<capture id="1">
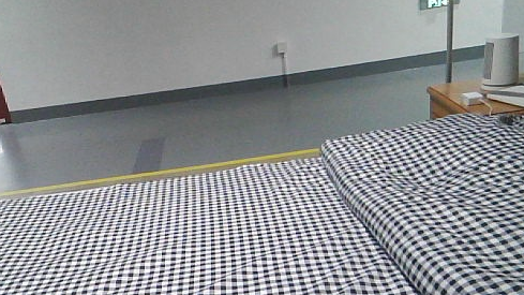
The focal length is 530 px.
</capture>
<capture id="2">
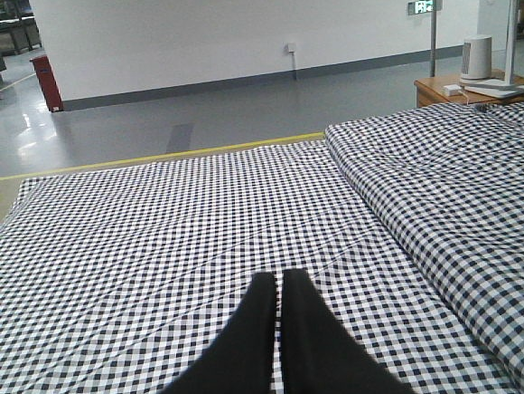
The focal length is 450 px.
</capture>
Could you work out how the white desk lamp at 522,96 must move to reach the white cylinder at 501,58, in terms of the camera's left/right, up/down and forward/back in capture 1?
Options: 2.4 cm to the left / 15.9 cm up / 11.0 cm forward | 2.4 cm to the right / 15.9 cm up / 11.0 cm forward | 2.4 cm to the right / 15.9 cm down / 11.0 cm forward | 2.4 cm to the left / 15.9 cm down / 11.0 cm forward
2.4 cm to the left / 15.9 cm up / 11.0 cm forward
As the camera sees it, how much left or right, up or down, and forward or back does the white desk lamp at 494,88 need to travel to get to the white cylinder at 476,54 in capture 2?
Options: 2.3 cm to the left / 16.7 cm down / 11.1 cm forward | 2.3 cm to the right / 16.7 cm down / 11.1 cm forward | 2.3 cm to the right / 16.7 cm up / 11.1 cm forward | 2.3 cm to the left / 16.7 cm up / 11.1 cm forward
2.3 cm to the left / 16.7 cm up / 11.1 cm forward
